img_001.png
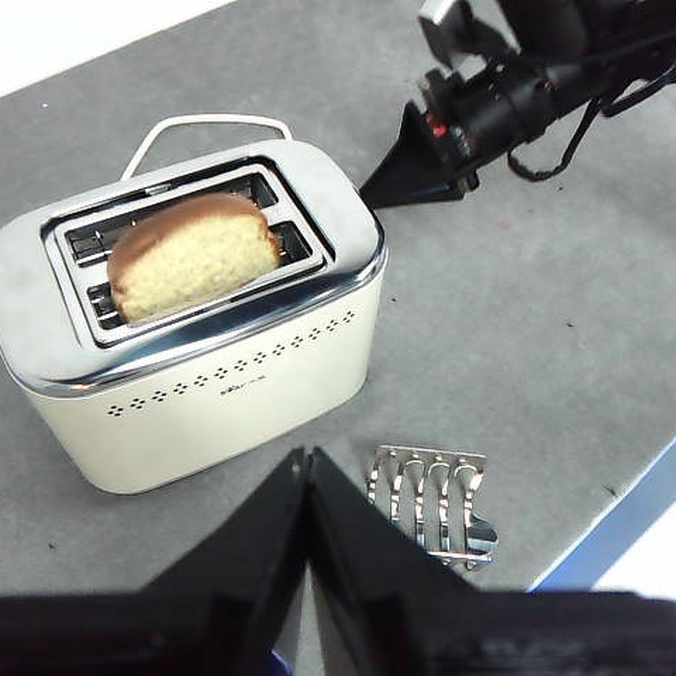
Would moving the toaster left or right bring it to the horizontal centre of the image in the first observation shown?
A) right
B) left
A) right
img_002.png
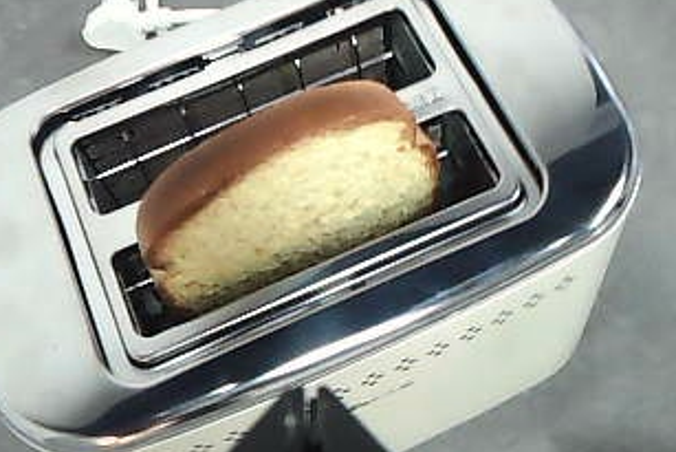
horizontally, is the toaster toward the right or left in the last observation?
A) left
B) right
B) right
